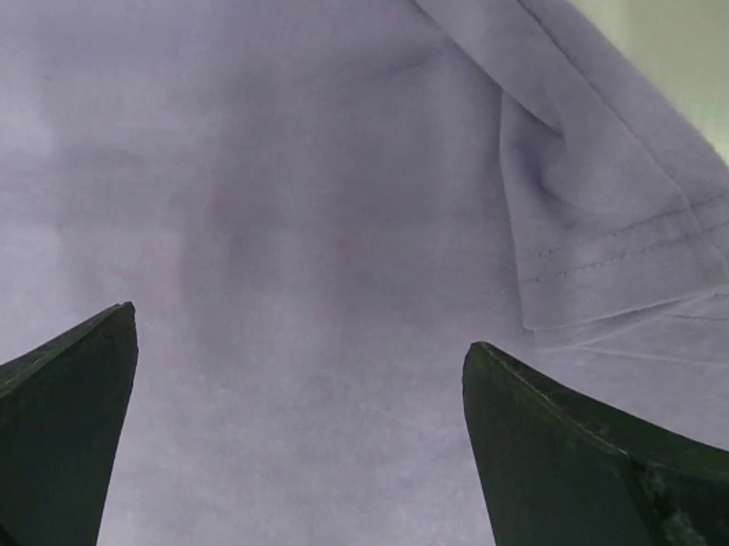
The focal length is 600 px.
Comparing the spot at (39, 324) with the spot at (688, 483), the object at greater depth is the spot at (39, 324).
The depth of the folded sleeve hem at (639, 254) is seven inches.
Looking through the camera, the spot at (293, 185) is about seven inches away.
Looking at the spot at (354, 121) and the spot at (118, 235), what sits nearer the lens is the spot at (354, 121).
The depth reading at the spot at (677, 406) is seven inches.
